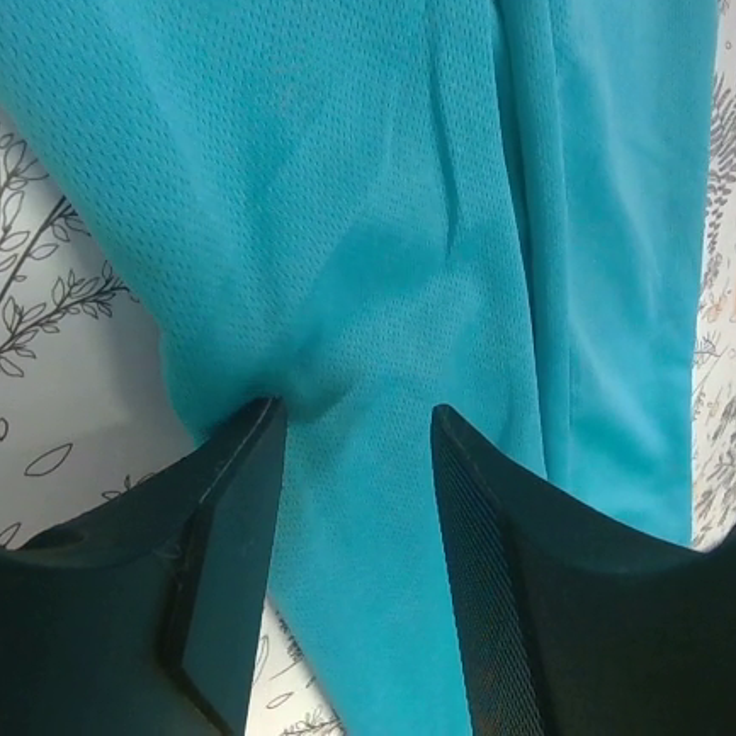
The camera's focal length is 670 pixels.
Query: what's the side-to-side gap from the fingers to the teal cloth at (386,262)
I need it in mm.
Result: right by 8mm
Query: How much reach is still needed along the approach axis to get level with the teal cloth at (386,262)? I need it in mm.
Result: 31mm
